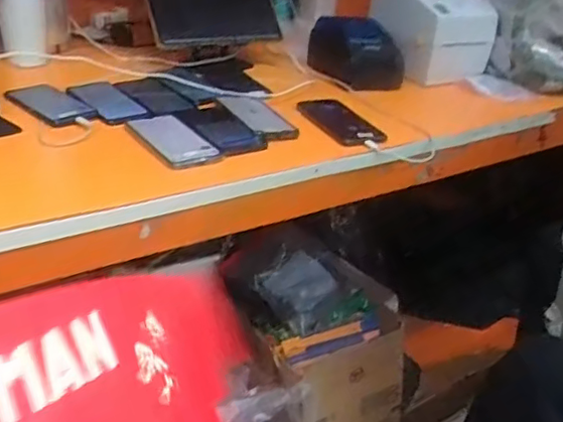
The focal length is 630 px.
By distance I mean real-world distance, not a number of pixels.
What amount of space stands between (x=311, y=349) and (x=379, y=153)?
0.441 m

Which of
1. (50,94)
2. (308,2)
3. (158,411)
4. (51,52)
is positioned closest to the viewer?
(158,411)

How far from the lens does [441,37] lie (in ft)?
3.892

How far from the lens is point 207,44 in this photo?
122.6cm

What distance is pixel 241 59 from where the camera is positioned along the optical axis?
123.5cm

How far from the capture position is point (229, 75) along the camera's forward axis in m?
1.194

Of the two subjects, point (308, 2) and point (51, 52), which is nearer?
point (51, 52)

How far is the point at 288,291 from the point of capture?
129.9 centimetres

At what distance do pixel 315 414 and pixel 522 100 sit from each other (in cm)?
73.4

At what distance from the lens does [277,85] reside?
3.691ft

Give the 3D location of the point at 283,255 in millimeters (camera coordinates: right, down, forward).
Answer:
(4, 93, 1313)

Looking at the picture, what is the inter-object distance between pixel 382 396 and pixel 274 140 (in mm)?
596

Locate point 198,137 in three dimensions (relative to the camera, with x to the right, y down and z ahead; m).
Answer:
(-0.115, -0.102, 0.873)

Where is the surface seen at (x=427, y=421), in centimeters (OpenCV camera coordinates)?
(31.7, 45.7, 135.7)

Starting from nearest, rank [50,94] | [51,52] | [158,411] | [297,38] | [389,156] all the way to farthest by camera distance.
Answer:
[158,411], [389,156], [50,94], [51,52], [297,38]

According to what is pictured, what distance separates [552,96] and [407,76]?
28.2 cm

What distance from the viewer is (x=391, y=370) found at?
1223mm

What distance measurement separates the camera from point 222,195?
67.9 centimetres

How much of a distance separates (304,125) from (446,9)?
412 millimetres

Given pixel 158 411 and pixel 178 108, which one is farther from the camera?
pixel 178 108

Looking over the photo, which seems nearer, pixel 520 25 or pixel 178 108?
pixel 178 108

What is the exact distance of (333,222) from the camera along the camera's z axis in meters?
1.647

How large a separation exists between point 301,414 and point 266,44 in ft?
2.351
